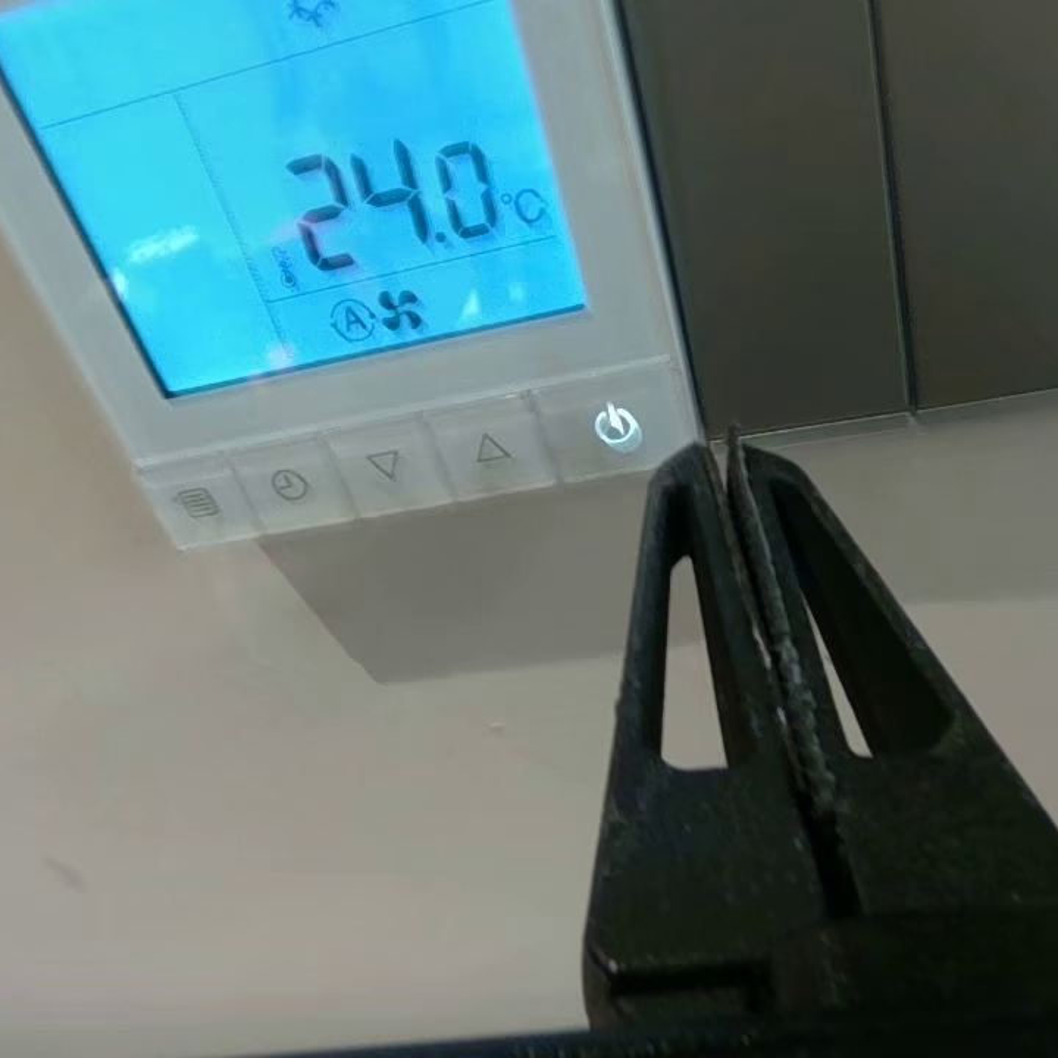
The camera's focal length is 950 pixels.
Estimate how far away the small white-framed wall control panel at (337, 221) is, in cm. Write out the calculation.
Actual size: about 8.3 cm
Opposite edges: (26, 277), (646, 167)
Apparent size = sqrt((646 - 26)^2 + (277 - 167)^2) = 630 px
Depth = focal length * actual size / apparent size = 950 * 8.3 / 630 = 12.5 cm
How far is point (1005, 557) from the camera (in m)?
0.15
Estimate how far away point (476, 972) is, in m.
0.23
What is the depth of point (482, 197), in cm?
11.6
